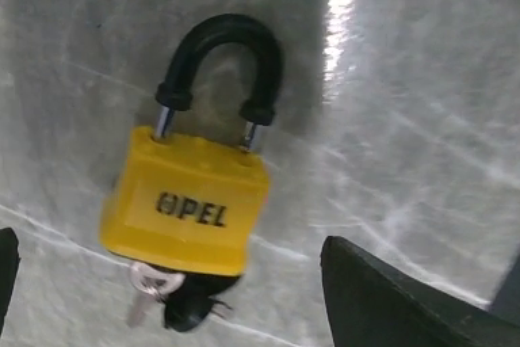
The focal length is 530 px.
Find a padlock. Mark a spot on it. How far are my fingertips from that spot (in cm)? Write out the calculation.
Where the fingertips would meet: at (169, 248), depth ≈ 14.9 cm
Padlock: at (184, 205), depth ≈ 15.7 cm
Ahead = object depth − fingertip depth = 15.7 − 14.9 = 0.8 cm
Right of the fingertips ≈ 0.4 cm
Down from the fingertips ≈ -1.2 cm
Distance = √(ahead² + right² + down²) = √(0.8² + 0.4² + (-1.2)²) = 1.5 cm
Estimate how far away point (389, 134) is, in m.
0.172
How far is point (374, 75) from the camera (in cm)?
16.1
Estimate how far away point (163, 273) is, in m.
0.178
